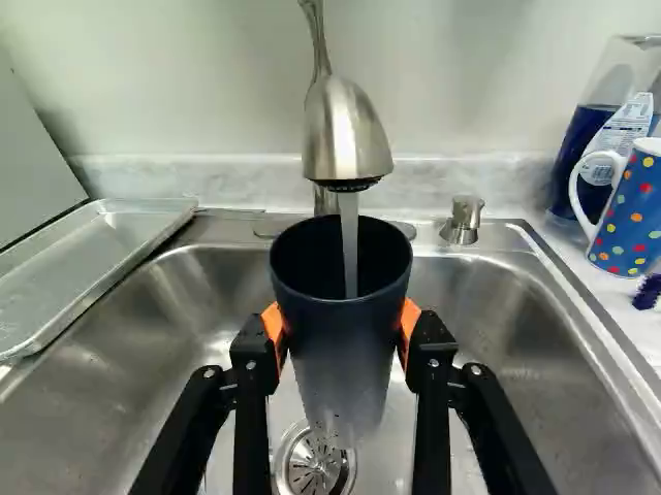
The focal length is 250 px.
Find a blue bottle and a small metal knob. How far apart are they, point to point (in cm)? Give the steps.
Blue bottle: pixel (580, 132), depth ≈ 30.9 cm
Small metal knob: pixel (464, 219), depth ≈ 35.3 cm
Offset across the image ≈ 16.9 cm
Depth offset = 35.3 − 30.9 = 4.4 cm
Distance = √(offset across the image² + depth offset²) = √(16.9² + 4.4²) = 17.5 cm
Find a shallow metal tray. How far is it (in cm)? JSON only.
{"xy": [94, 263], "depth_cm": 36.7}
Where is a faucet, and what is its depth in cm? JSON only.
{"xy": [346, 128], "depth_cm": 13.2}
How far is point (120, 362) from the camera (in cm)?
31.6
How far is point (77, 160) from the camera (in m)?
0.469
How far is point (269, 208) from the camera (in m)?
0.476
